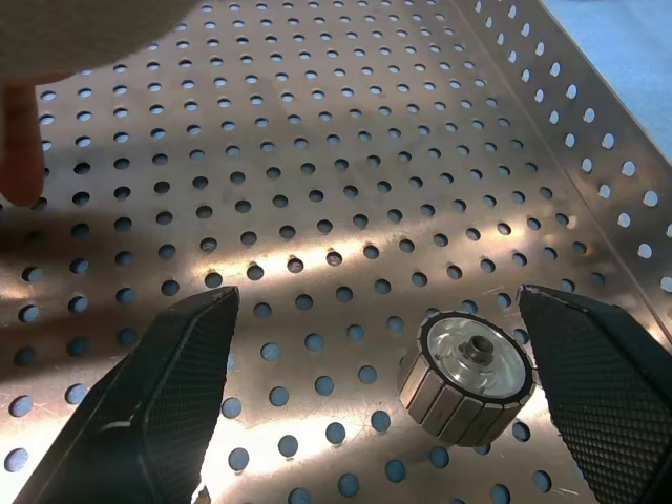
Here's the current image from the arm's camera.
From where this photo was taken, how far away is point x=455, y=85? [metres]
0.230 m
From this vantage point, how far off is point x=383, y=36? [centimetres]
24.1 cm
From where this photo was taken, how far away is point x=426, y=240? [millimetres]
172 mm
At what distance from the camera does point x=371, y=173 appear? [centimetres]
18.7 cm
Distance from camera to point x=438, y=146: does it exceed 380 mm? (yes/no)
no
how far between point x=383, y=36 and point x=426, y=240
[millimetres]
140 mm
